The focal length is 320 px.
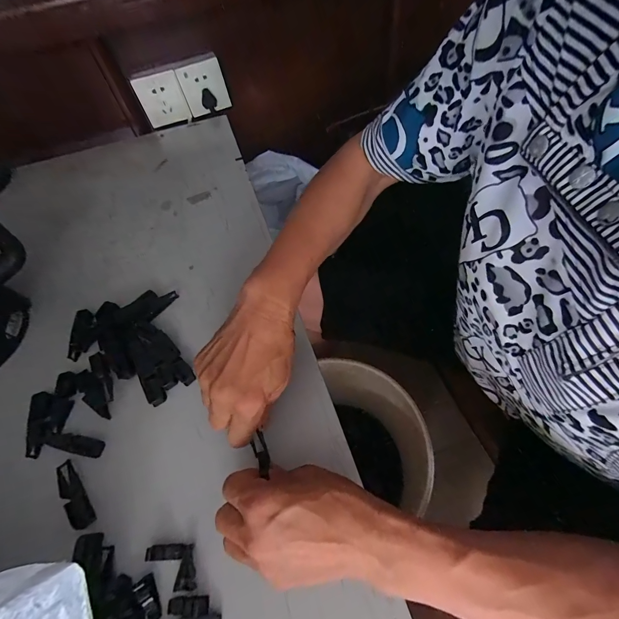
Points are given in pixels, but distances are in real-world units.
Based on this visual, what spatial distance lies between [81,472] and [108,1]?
66.6 centimetres

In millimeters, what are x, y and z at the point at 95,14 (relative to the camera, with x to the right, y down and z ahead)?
(-342, -471, 516)

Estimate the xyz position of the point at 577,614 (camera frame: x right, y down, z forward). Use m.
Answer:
(0.153, 0.175, 0.185)

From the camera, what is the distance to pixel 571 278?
0.192 meters

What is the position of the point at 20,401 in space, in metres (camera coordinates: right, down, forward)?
(-0.312, 0.099, 0.348)

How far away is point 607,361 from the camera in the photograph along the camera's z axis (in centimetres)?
18.1

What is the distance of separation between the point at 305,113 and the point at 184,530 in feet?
2.794

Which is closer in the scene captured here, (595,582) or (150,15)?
(595,582)

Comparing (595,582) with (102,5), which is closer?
(595,582)

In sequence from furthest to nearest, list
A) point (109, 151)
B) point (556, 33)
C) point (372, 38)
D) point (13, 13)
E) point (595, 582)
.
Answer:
point (372, 38) > point (109, 151) > point (13, 13) > point (595, 582) > point (556, 33)

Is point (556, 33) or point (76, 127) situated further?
point (76, 127)

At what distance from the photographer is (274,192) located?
3.006 ft

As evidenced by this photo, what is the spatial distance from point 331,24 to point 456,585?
34.26 inches

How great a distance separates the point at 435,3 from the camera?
72.6 centimetres

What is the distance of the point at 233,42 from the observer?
64.5 cm

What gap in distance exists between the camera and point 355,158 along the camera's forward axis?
1.040 ft

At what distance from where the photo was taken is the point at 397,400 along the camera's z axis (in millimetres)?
552

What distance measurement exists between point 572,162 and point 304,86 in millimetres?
737

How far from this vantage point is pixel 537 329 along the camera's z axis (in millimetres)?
218

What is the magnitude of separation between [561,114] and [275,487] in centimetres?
28.3

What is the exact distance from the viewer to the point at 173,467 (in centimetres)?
30.9

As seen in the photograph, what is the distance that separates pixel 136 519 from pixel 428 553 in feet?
0.801

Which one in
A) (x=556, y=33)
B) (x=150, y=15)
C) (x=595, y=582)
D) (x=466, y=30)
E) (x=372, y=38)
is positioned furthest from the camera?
(x=372, y=38)
